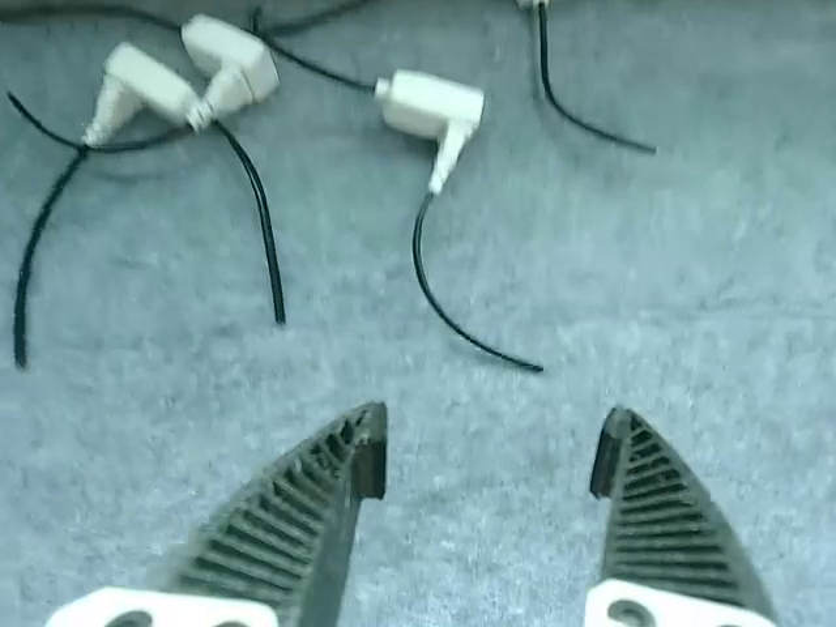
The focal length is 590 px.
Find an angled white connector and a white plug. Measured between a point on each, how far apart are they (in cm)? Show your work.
Angled white connector: pixel (137, 81), depth ≈ 31.4 cm
White plug: pixel (431, 107), depth ≈ 30.8 cm
Offset across the image ≈ 15.7 cm
Depth offset = 31.4 − 30.8 = 0.6 cm
Straight-line distance = √(offset across the image² + depth offset²) = √(15.7² + 0.6²) = 15.7 cm
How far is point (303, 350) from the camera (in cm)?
31.0
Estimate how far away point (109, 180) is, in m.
0.336
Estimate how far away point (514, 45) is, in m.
0.349
